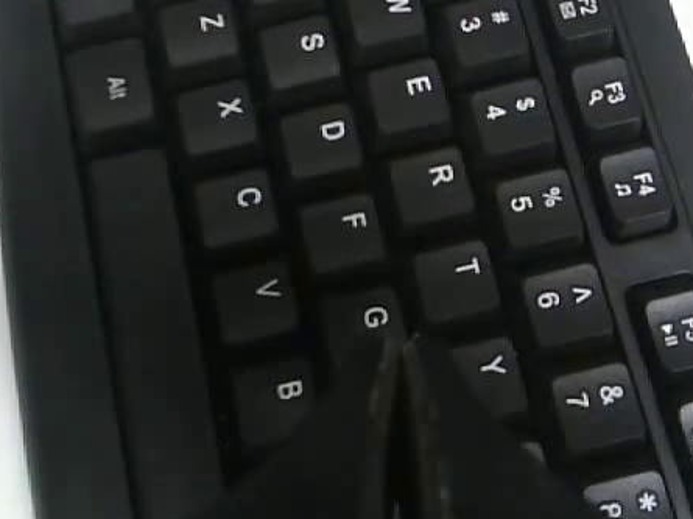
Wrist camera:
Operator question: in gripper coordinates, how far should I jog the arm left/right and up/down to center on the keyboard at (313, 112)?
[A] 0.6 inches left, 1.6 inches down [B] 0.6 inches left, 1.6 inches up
B
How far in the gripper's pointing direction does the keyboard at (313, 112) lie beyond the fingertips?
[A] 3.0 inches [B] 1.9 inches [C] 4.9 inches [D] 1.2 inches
B
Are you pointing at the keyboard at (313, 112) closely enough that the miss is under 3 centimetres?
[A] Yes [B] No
B
